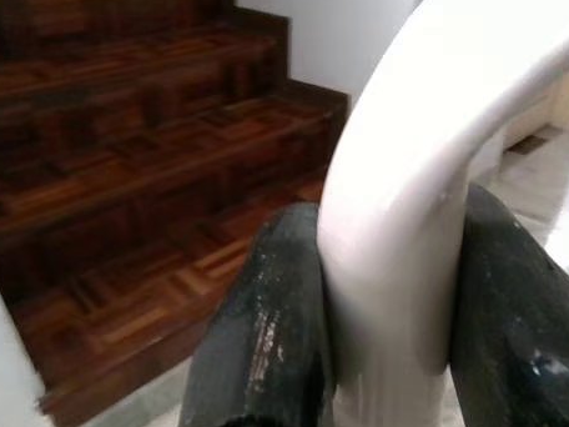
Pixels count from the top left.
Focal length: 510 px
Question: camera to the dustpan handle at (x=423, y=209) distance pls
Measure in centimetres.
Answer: It's roughly 5.9cm from the lens.

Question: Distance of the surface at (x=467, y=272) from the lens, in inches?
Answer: Maybe 2.7in.

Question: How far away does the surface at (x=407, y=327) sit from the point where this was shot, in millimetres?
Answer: 70mm from the camera.

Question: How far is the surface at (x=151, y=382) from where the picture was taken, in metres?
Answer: I'd estimate 0.914m.

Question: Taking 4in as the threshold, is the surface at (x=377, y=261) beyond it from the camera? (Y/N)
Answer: N.

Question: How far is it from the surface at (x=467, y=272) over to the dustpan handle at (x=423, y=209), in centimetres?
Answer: Just about 1.5cm.

